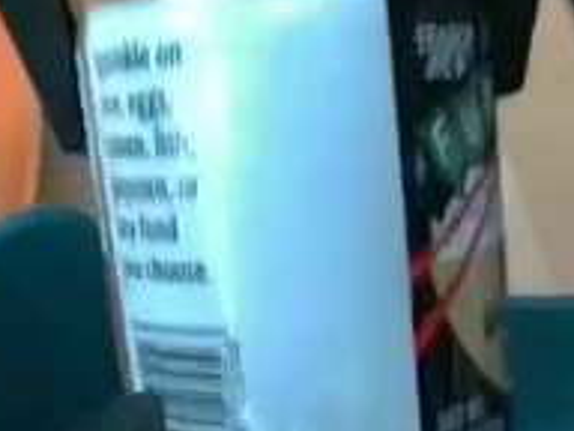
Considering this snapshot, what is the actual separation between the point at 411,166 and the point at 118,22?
0.129 ft

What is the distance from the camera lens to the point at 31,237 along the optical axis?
16.0 cm

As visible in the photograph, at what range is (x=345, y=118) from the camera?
111mm

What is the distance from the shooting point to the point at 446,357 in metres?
0.117

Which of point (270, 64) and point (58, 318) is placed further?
point (58, 318)

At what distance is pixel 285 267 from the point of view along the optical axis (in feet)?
0.372

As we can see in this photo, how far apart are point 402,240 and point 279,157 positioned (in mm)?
17

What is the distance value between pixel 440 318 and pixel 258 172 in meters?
0.028

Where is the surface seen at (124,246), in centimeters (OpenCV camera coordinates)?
(-2.1, 0.4, 12.6)

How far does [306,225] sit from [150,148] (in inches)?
0.86

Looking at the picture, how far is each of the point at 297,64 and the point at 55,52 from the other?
0.043 meters

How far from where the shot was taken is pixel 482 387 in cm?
12.2

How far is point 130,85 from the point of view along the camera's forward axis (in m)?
0.119

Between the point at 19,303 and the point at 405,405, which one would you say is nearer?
the point at 405,405

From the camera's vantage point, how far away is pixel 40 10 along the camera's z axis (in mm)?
135

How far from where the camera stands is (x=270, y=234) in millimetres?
113

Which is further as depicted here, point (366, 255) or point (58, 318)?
point (58, 318)

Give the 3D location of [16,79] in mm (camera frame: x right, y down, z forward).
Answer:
(-79, -39, 285)

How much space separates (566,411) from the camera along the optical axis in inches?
8.87

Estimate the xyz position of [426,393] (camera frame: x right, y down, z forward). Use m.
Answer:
(0.017, 0.022, 0.117)

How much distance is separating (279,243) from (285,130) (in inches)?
0.52
